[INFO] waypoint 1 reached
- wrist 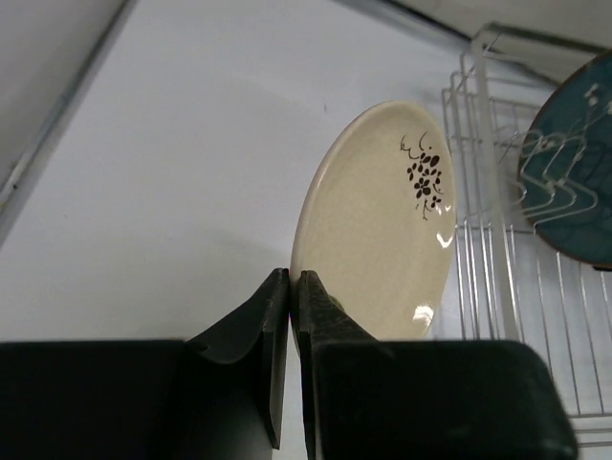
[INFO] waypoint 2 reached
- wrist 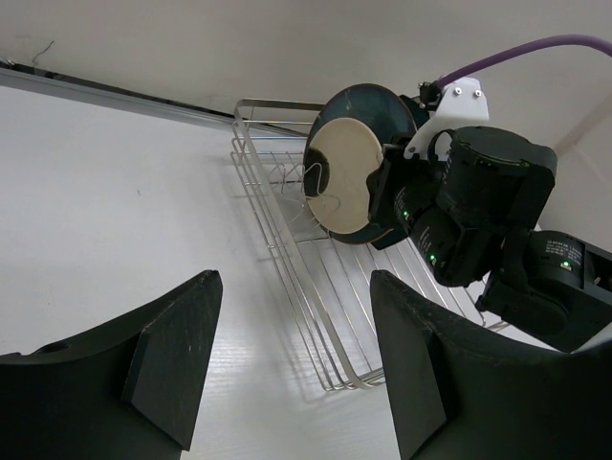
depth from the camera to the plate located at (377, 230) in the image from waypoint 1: 19 centimeters
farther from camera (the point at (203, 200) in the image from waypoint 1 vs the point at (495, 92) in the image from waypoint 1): the point at (495, 92) in the image from waypoint 1
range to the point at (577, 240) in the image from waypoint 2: 28 centimeters
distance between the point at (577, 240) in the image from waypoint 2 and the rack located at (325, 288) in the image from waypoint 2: 32 centimeters
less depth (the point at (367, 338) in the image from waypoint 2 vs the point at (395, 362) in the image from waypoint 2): the point at (395, 362) in the image from waypoint 2
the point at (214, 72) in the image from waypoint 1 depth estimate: 40 centimeters
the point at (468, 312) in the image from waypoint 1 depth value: 40 centimeters
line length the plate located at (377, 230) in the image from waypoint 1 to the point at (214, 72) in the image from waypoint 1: 30 centimeters
